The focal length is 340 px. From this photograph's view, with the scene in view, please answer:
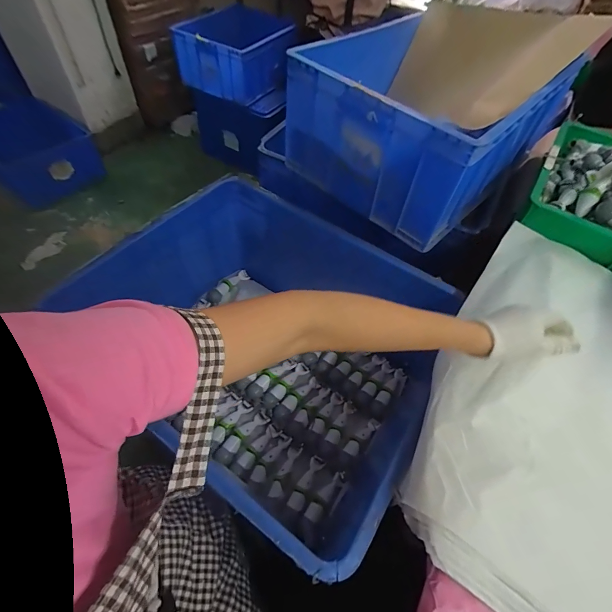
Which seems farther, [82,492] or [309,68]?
[309,68]

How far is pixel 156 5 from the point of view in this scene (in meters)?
1.657

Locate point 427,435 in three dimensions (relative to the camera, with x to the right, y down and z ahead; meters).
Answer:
(0.151, 0.162, 0.424)

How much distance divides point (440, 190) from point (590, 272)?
28.6cm

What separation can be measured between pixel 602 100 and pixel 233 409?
4.007 ft

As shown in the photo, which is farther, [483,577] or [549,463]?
[549,463]

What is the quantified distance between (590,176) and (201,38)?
1544mm

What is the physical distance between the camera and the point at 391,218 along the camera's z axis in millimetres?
682

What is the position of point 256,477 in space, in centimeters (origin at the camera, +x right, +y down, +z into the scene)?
(-9.7, 33.8, 67.2)

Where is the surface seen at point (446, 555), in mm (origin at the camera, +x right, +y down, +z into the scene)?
(138, 245, 334)

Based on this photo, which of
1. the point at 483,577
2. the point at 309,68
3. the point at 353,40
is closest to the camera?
the point at 483,577

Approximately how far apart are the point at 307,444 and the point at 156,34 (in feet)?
6.464

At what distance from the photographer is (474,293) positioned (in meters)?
0.575

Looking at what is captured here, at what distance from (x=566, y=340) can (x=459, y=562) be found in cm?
27.6

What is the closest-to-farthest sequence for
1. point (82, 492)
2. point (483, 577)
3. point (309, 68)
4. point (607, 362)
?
1. point (82, 492)
2. point (483, 577)
3. point (607, 362)
4. point (309, 68)

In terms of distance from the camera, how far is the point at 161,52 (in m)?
1.731

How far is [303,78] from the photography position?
25.52 inches

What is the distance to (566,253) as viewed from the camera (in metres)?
0.591

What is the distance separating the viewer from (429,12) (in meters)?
0.846

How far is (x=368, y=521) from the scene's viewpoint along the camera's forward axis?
396mm

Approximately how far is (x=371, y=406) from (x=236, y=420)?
12.02 inches

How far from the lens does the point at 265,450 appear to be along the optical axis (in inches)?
27.81
